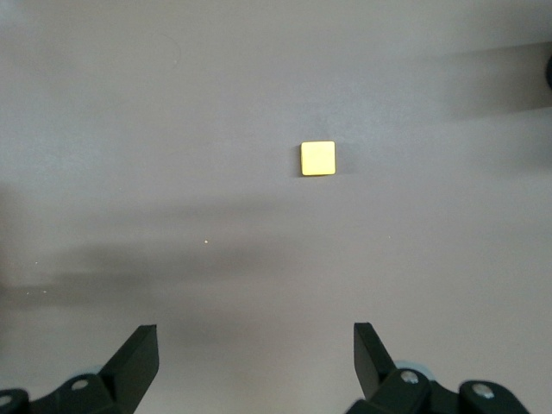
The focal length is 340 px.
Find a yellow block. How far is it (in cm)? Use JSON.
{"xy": [317, 158], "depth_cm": 50.3}
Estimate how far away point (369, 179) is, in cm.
55.2
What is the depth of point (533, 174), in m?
0.538
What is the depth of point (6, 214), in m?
0.587
